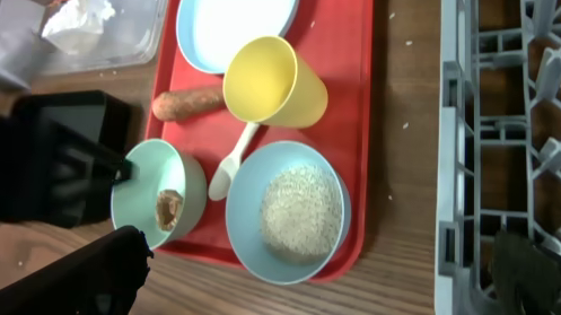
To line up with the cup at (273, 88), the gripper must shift left.
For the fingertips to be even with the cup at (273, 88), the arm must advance 26 cm.
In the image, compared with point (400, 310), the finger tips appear higher.
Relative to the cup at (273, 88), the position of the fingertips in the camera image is lower.
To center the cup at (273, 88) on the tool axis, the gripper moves 4 cm to the left and 6 cm down.
